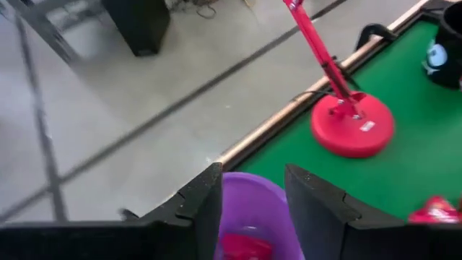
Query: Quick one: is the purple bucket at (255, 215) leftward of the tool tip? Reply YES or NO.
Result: NO.
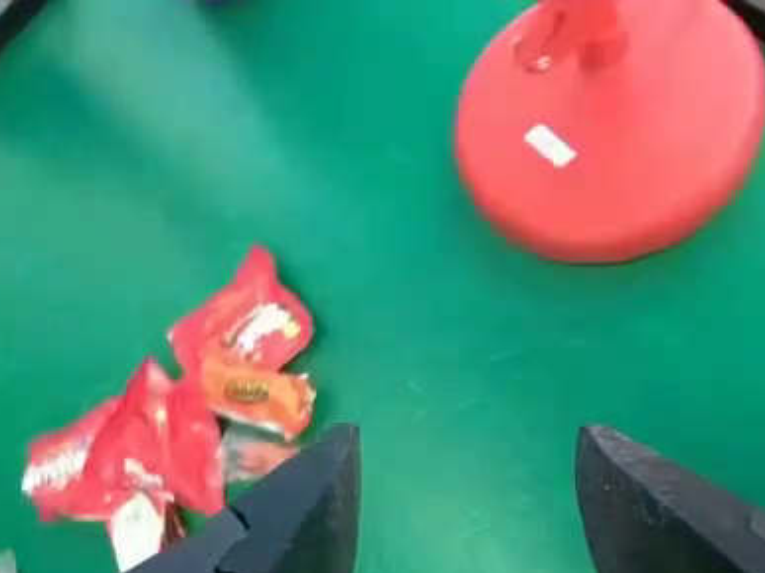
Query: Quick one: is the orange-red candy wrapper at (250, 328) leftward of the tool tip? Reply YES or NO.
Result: YES.
